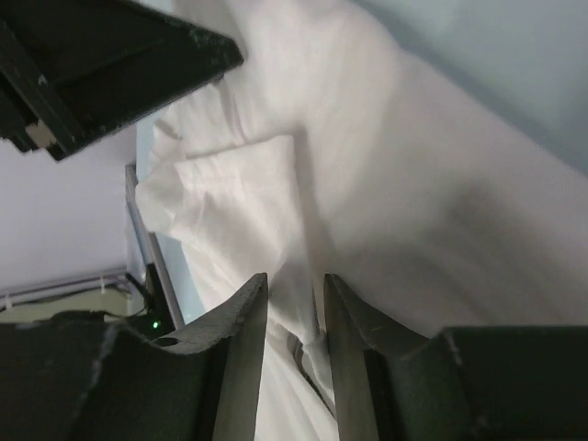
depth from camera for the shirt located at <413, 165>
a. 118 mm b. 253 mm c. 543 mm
a.
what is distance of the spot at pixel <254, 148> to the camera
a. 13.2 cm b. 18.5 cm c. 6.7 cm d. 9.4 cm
b.
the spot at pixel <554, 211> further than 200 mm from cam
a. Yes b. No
b.
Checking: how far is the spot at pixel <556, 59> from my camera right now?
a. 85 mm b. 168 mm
a.
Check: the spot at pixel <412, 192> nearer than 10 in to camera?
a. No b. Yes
b.
